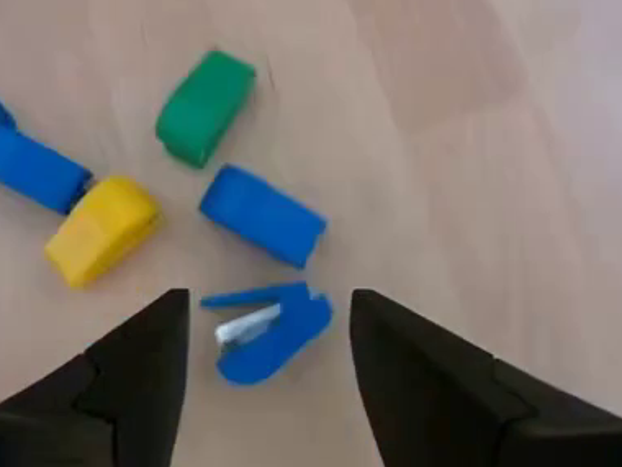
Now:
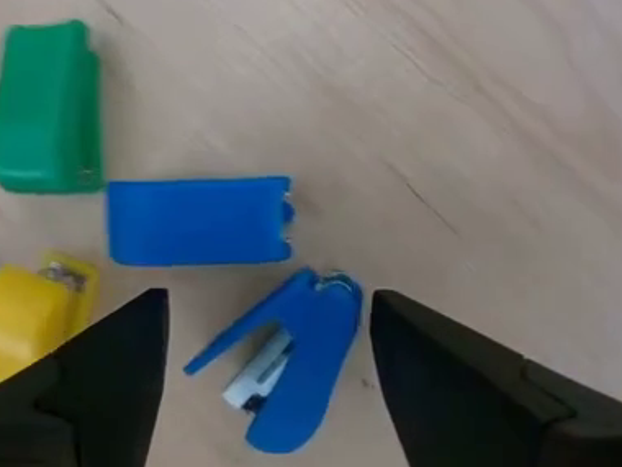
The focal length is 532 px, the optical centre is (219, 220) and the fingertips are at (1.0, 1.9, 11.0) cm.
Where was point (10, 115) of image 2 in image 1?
[188, 96]
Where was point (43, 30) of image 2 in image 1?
[231, 62]
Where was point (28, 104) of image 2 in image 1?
[202, 96]
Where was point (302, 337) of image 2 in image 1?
[286, 318]
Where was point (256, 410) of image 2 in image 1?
[231, 349]
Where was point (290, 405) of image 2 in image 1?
[261, 353]
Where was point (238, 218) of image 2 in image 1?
[289, 226]
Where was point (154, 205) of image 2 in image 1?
[245, 192]
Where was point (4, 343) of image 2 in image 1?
[95, 222]
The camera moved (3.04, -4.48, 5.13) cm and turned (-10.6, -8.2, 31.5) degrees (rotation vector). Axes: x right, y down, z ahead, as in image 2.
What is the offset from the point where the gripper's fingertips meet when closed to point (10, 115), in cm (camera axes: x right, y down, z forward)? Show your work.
In image 1: (188, 96)
Lens distortion: small
Corrected for the turn = (188, 96) rotated by (10.6, 8.2, -31.5) degrees = (170, 9)
Shift in x = 170 - 10 = 160 px
Pixels from centre = 170 - 219 = -49 px
Depth = (focal length * move right - pixels from centre * move ahead) / shift = (532 * 3.04 - (-49) * 5.13) / 160 = (1617.28 - (-251.37)) / 160 = 1868.65 / 160 = 11.7 cm
Right of the camera = (x - centre x) * depth / focal length = (10 - 219) * 11.7 / 532 = -4.6 cm
Down from the camera = (y - centre y) * depth / focal length = (115 - 220) * 11.7 / 532 = -2.3 cm
Offset = (right, down, depth) - fingertips = (-4.6, -2.3, 11.7) - (1.0, 1.9, 11.0) = (-5.6, -4.2, 0.7) cm
Would closing now pinch that exact spot? no
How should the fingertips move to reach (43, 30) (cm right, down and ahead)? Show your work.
In image 1: (231, 62)
Lens distortion: small
Corrected for the turn = (231, 62) rotated by (10.6, 8.2, -31.5) degrees = (189, -50)
Shift in x = 189 - 43 = 146 px
Pixels from centre = 189 - 219 = -30 px
Depth = (focal length * move right - pixels from centre * move ahead) / shift = (532 * 3.04 - (-30) * 5.13) / 146 = (1617.28 - (-153.9)) / 146 = 1771.18 / 146 = 12.1 cm
Right of the camera = (x - centre x) * depth / focal length = (43 - 219) * 12.1 / 532 = -4.0 cm
Down from the camera = (y - centre y) * depth / focal length = (30 - 220) * 12.1 / 532 = -4.3 cm
Offset = (right, down, depth) - fingertips = (-4.0, -4.3, 12.1) - (1.0, 1.9, 11.0) = (-5.0, -6.2, 1.1) cm
Would closing now pinch that exact spot? no
